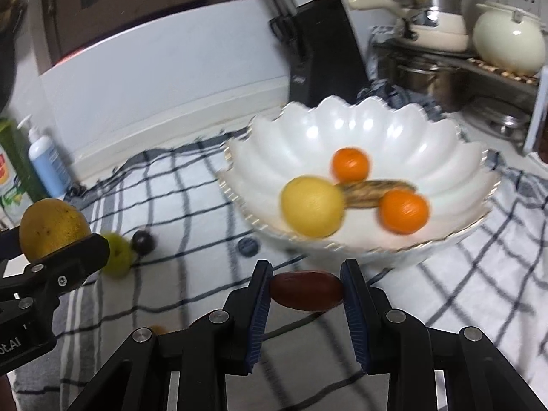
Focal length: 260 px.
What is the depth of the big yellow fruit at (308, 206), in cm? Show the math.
Real size ≈ 5.6 cm
Endpoints: (280, 206), (345, 206)
Apparent size = 345 − 280 = 65 px
Depth = focal length × real size / apparent size = 260 × 5.6 / 65 = 22.4 cm
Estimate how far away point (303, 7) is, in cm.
36.8
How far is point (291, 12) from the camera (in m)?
0.362
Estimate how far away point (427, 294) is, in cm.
19.6
